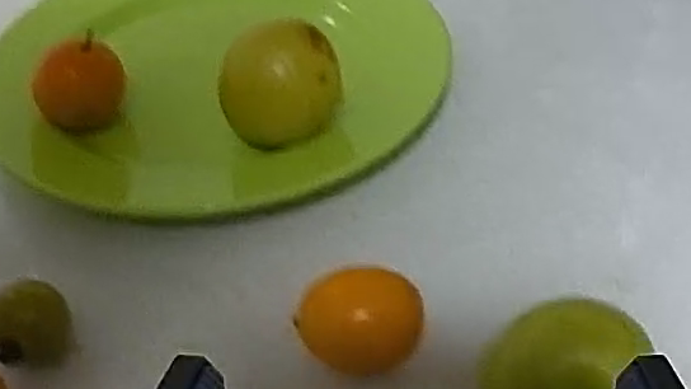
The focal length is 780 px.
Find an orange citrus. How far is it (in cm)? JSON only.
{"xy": [361, 320], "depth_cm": 22.4}
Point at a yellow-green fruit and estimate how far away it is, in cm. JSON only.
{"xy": [278, 81], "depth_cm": 28.8}
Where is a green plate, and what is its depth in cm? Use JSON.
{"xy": [396, 22], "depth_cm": 37.4}
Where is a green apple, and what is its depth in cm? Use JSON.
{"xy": [555, 384], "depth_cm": 19.3}
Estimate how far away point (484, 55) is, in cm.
38.6
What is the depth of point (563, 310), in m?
0.20
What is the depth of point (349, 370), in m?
0.23
